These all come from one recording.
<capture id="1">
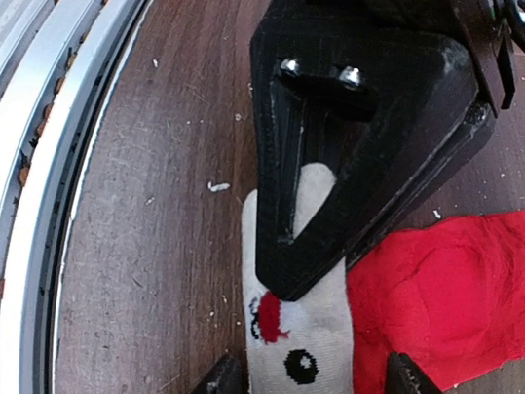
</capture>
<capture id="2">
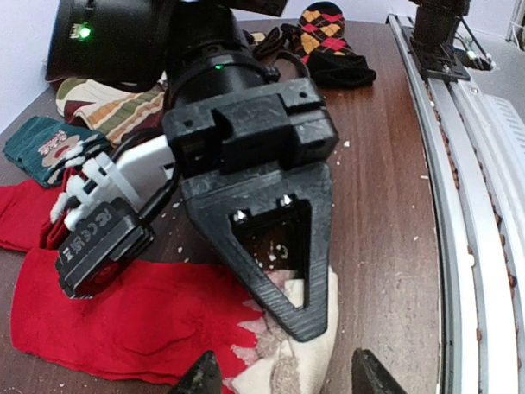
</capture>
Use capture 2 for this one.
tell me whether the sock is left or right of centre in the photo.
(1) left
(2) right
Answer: (1)
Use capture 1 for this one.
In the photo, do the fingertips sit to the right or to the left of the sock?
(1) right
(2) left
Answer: (2)
